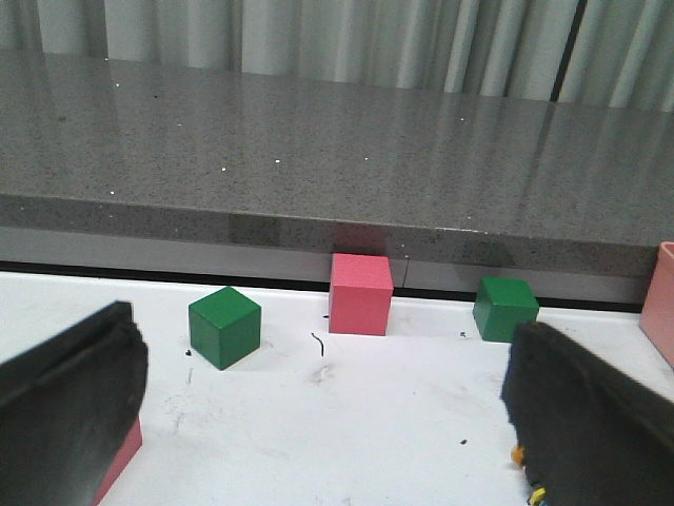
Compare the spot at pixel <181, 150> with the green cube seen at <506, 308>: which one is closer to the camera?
Going with the green cube seen at <506, 308>.
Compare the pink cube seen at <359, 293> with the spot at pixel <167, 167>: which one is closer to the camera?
Going with the pink cube seen at <359, 293>.
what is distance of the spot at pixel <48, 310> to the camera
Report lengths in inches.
Estimated at 20.5 inches.
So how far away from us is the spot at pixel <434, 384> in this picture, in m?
Roughly 0.479 meters.
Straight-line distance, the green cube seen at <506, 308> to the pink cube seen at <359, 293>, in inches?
It comes to 5.9 inches.
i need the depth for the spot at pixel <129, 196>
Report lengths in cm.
The camera is 54.6 centimeters from the spot at pixel <129, 196>.
